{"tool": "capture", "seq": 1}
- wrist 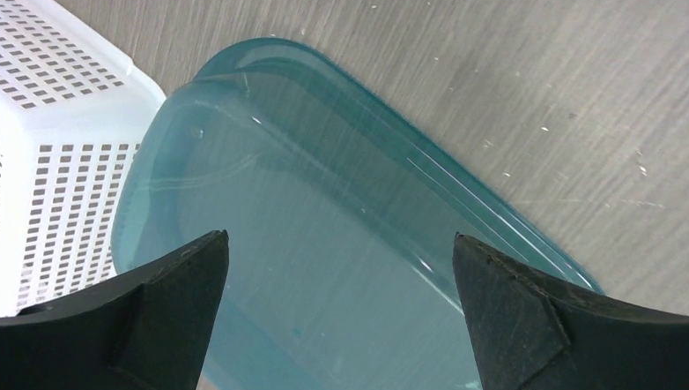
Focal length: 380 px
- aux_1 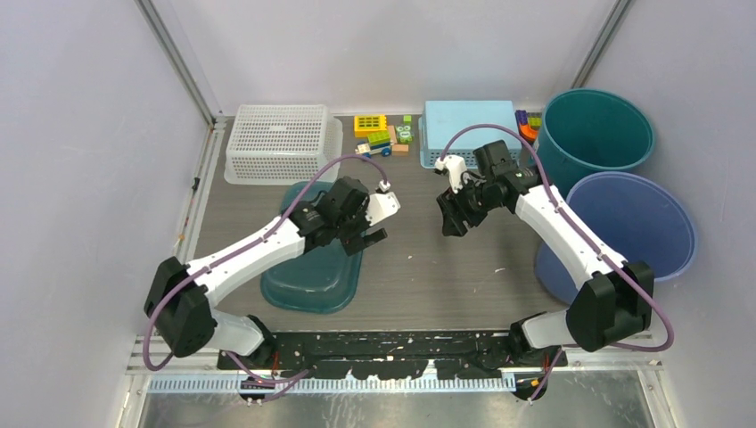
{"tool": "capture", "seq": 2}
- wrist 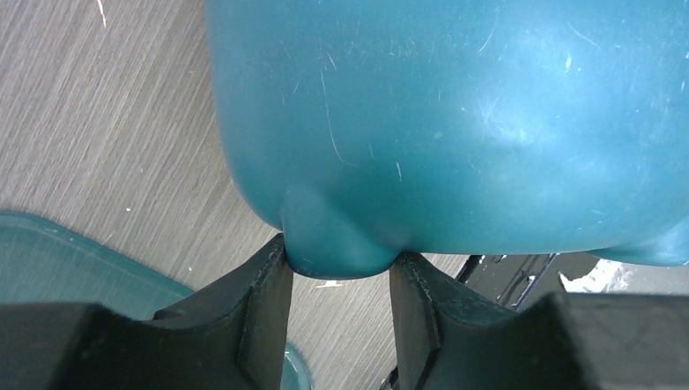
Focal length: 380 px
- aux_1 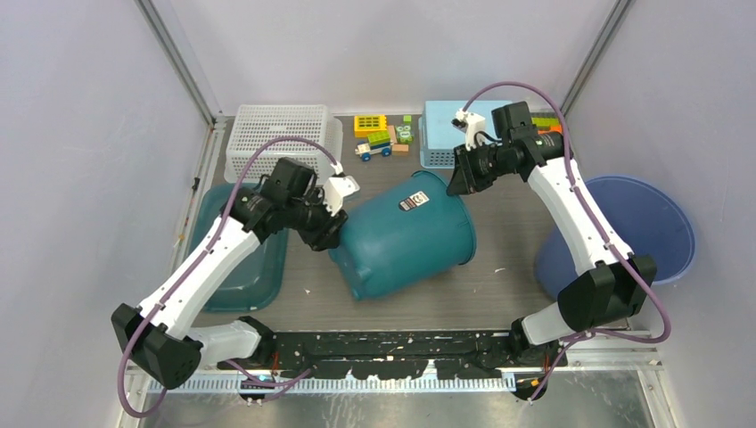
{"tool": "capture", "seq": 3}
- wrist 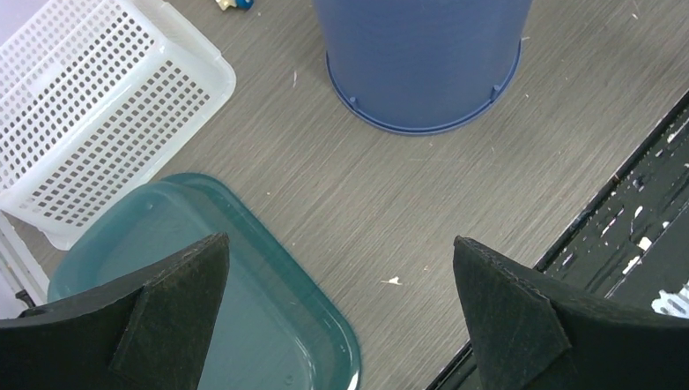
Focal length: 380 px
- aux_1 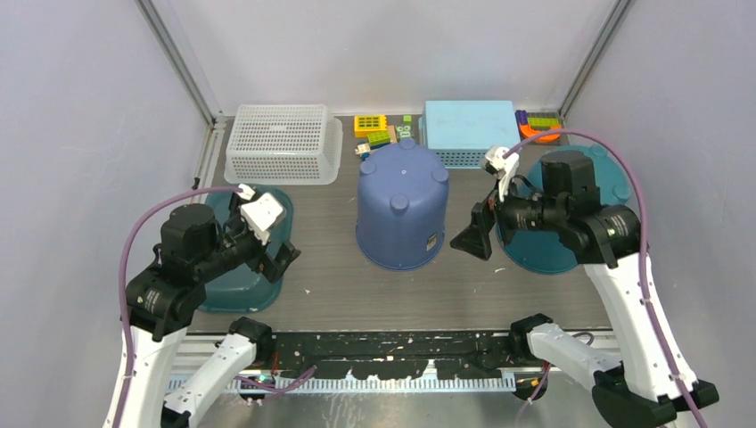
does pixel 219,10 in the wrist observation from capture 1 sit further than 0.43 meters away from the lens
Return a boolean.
false
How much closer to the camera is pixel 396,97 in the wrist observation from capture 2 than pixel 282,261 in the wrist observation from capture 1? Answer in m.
0.236 meters
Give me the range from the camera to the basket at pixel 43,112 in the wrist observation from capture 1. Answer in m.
approx. 0.274 meters
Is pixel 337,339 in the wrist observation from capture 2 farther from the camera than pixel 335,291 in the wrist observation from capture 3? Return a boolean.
false
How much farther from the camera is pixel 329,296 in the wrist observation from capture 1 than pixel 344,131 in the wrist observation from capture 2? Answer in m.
0.221 meters
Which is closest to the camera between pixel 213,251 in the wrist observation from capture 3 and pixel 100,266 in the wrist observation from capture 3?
pixel 213,251 in the wrist observation from capture 3
